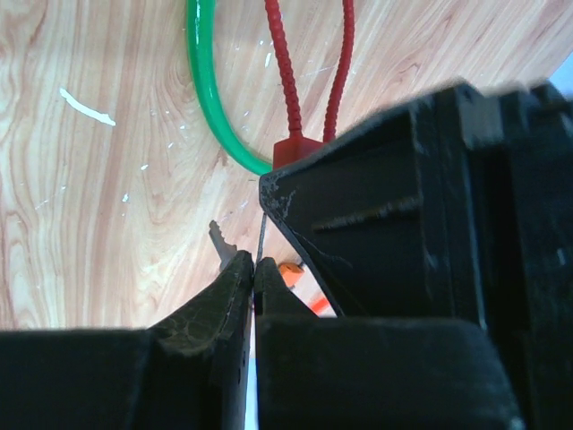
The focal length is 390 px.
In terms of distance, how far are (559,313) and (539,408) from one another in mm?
16

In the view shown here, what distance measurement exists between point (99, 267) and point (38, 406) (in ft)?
0.917

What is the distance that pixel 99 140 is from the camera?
8.03 inches

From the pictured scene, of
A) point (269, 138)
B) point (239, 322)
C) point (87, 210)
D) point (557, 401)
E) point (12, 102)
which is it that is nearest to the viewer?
point (557, 401)

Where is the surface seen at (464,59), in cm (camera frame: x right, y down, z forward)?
(16.9, -14.8, 36.9)

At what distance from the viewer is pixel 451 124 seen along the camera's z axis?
0.076 metres

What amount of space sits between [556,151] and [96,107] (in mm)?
192

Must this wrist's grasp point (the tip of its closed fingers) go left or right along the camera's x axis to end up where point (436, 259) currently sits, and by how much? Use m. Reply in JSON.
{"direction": "right", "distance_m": 0.041}

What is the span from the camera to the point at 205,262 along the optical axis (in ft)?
1.204

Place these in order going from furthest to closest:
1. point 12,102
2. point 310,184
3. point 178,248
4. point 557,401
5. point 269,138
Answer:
point 178,248 > point 269,138 > point 12,102 > point 310,184 > point 557,401

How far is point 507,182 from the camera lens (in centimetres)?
8.0

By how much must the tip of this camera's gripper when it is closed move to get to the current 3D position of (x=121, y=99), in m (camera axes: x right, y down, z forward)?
(-0.073, -0.077, 0.045)

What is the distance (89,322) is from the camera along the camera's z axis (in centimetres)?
32.5

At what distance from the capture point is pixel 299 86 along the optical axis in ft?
0.869

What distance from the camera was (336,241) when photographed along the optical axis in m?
0.117

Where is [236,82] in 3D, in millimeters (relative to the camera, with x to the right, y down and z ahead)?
(-30, -80, 230)

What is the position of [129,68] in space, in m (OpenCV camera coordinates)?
(-0.077, -0.072, 0.184)

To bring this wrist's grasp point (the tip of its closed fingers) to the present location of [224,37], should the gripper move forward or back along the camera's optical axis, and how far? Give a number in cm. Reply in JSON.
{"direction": "forward", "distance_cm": 5.4}

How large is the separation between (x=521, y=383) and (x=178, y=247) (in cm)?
28.2

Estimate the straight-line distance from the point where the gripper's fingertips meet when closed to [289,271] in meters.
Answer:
0.322

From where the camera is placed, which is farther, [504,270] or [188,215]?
[188,215]

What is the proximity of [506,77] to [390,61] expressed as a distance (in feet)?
0.774

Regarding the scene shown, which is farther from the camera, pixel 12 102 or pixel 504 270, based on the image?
pixel 12 102

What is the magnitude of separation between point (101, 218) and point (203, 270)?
5.72 inches

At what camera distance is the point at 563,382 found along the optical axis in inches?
2.45

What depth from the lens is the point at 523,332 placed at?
0.074 meters
